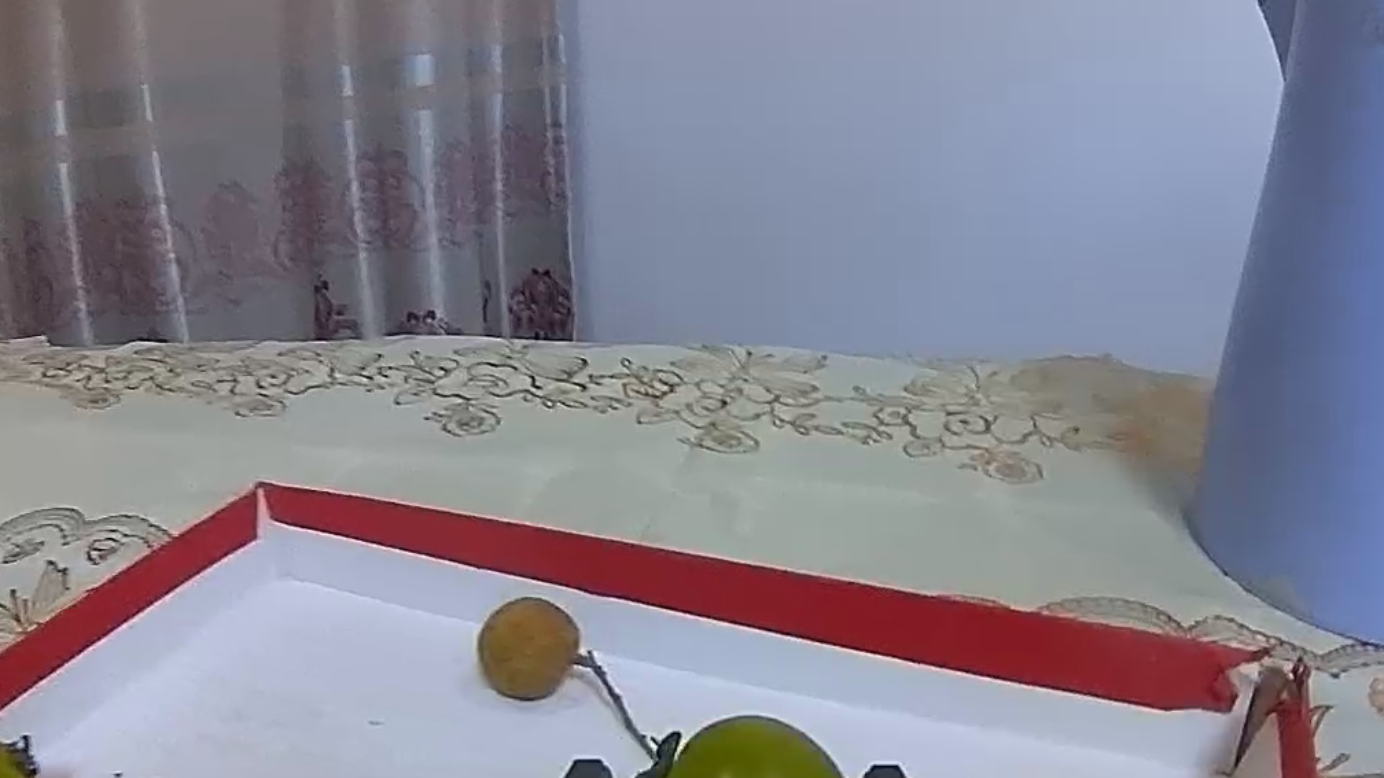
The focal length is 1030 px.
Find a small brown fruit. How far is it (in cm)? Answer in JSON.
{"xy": [526, 646], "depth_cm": 26.2}
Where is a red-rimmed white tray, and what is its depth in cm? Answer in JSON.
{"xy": [273, 678], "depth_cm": 27.6}
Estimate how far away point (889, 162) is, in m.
1.032
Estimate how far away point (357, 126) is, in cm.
104.6
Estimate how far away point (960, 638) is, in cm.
25.3
